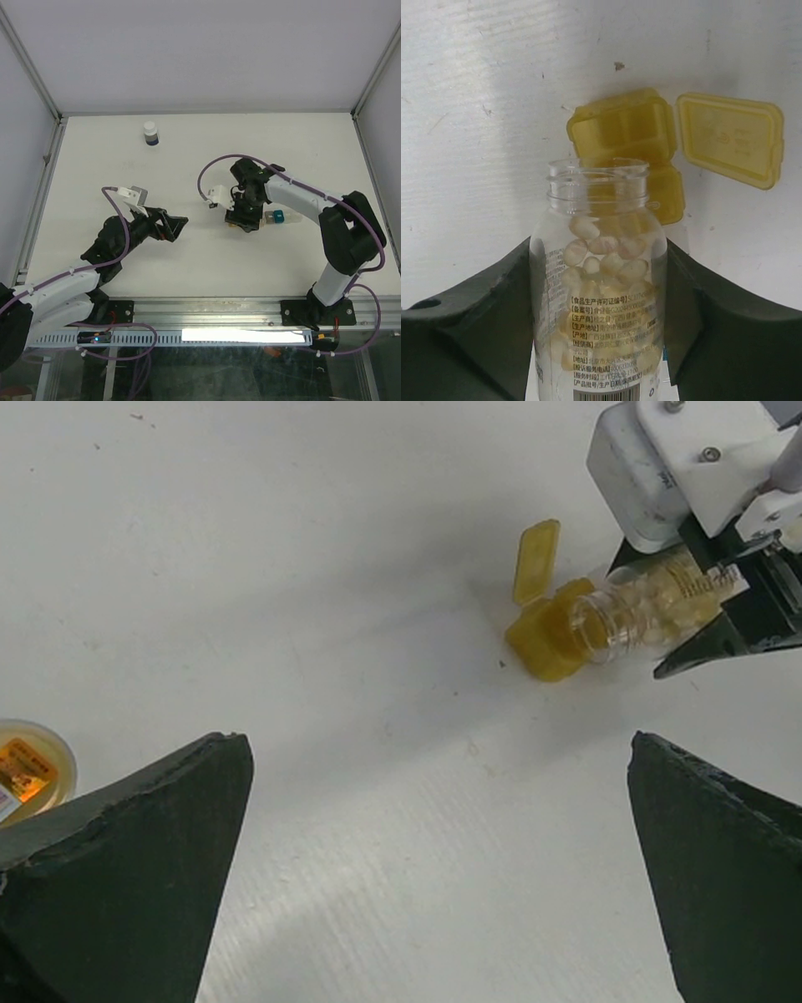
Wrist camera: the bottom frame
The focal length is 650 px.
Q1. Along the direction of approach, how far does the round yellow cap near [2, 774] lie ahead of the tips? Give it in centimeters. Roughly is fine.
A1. 2

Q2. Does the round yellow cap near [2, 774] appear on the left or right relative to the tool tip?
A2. left

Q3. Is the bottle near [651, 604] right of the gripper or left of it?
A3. right

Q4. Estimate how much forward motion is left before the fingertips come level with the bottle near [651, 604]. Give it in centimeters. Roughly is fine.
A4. 15

